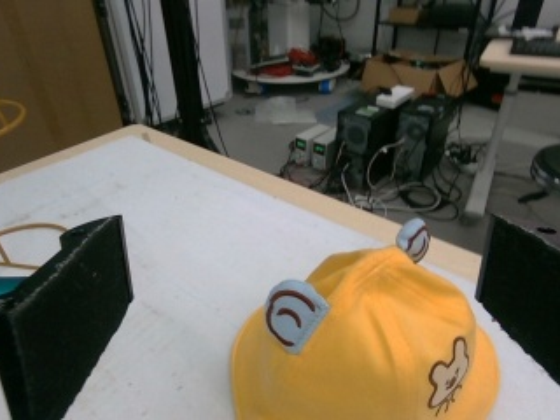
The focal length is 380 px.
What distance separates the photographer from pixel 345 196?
172.3cm

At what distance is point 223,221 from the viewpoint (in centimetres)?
51.5

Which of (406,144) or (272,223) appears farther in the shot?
(406,144)

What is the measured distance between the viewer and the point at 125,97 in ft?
6.90

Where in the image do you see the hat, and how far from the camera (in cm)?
(364, 349), 22.7 cm

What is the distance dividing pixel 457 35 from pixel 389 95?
1556mm

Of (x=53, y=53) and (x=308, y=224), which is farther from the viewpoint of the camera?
(x=53, y=53)

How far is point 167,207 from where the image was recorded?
21.53 inches

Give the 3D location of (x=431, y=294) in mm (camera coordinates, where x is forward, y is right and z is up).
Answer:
(263, 103, -58)

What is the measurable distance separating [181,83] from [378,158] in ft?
3.01

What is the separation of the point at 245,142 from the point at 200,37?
70.8 centimetres

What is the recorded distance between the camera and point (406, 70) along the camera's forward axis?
2445 millimetres

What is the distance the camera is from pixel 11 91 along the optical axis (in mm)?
1678

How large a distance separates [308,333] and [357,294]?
3.9 cm

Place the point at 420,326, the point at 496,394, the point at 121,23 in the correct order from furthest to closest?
the point at 121,23 > the point at 496,394 > the point at 420,326

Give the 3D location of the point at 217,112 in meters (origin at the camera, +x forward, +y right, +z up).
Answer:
(2.721, -0.449, 0.699)

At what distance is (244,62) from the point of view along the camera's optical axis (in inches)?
121.22

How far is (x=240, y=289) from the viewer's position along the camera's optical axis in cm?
41.1
